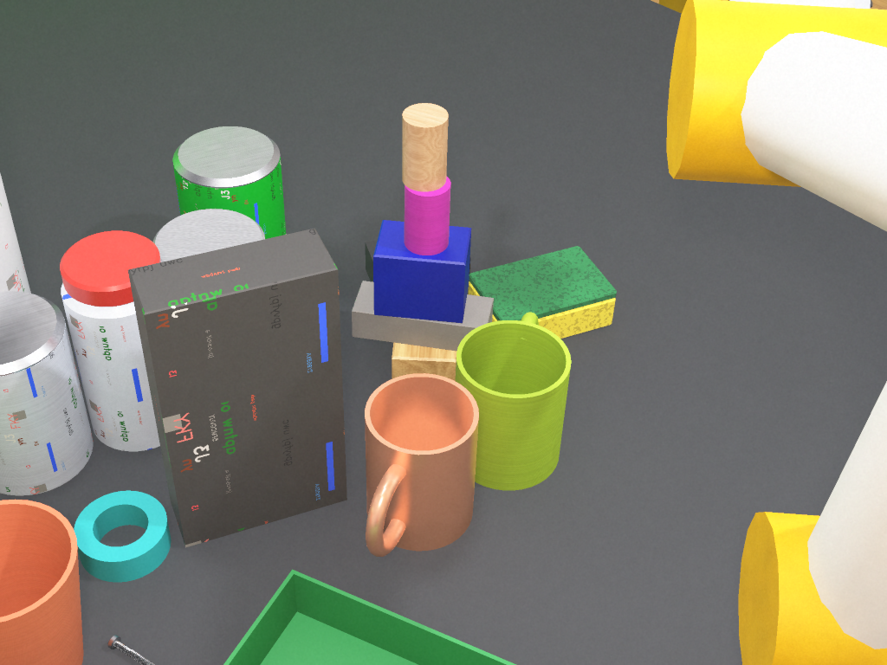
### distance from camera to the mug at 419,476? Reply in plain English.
From where the picture was taken, the mug at 419,476 is about 0.694 m away.

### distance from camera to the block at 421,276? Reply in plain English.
From where the picture was taken, the block at 421,276 is about 0.796 m away.

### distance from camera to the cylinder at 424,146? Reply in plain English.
From where the picture was taken, the cylinder at 424,146 is about 0.742 m away.

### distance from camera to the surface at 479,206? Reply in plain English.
From where the picture was taken, the surface at 479,206 is about 1.003 m away.

